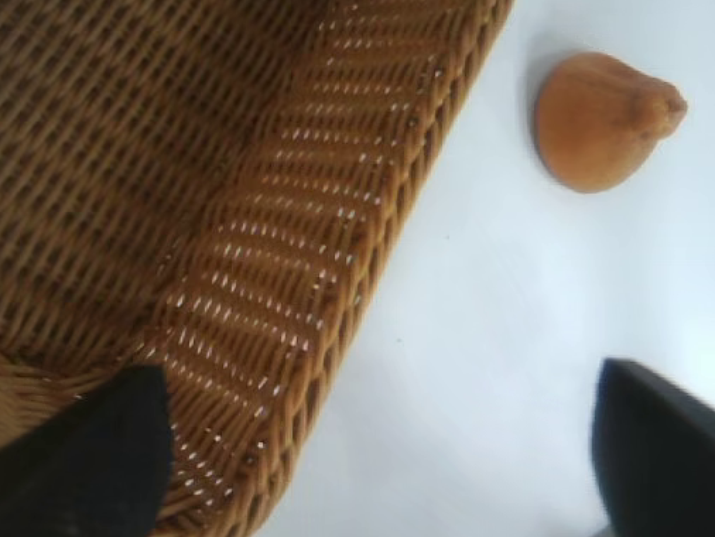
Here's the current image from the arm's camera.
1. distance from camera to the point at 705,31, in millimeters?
It's 549 millimeters away.
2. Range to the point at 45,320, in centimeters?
That's 25.6 centimeters.
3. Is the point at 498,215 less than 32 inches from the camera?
Yes.
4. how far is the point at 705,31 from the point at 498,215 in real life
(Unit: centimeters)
approx 26.7 centimeters
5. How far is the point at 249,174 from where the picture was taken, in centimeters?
Somewhere near 28.9 centimeters.
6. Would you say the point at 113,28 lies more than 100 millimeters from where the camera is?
Yes.
